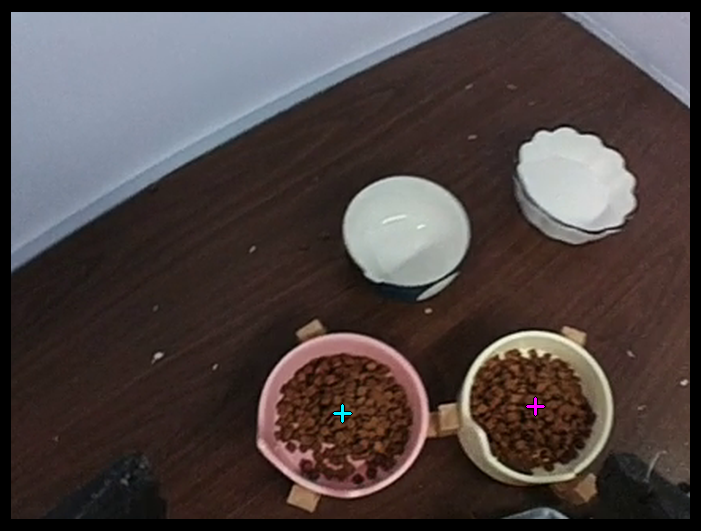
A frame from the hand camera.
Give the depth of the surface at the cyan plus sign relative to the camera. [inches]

15.3

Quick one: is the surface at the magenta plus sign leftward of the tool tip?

No

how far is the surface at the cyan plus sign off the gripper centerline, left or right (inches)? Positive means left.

+1.1

